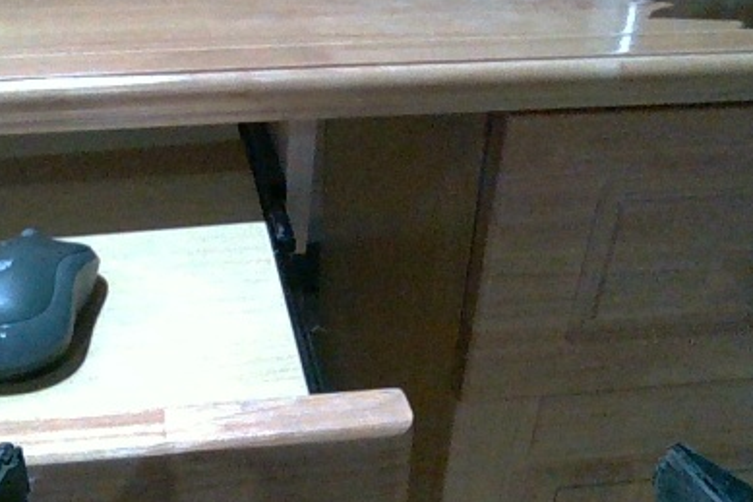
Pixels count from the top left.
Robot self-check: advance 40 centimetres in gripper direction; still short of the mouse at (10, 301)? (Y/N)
N
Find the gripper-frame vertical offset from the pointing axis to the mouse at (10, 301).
down: 6.9 centimetres
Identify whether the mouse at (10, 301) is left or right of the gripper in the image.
left
